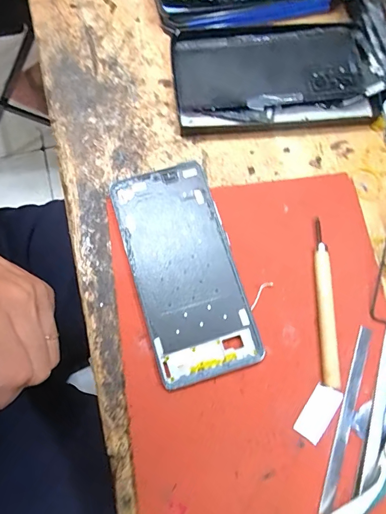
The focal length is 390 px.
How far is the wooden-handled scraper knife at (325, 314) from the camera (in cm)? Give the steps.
Opposite edges: (318, 219), (331, 387)
Physical span across the line of sight ~ 12.5 cm
Apparent span = sqrt((331 - 318)**2 + (387 - 219)**2) = 169 px
Distance from the camera = focal length * physical span / apparent span = 390 * 12.5 / 169 = 28.8 cm
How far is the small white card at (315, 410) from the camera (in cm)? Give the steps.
Opposite edges: (333, 388), (304, 438)
Physical span across the line of sight ~ 4.0 cm
Apparent span = sqrt((333 - 304)**2 + (438 - 388)**2) = 58 px
Distance from the camera = focal length * physical span / apparent span = 390 * 4.0 / 58 = 26.9 cm
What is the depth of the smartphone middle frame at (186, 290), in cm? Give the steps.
Opposite edges: (153, 172), (215, 377)
Physical span across the line of sight ~ 16.0 cm
Apparent span = sqrt((215 - 153)**2 + (377 - 172)**2) = 214 px
Distance from the camera = focal length * physical span / apparent span = 390 * 16.0 / 214 = 29.2 cm
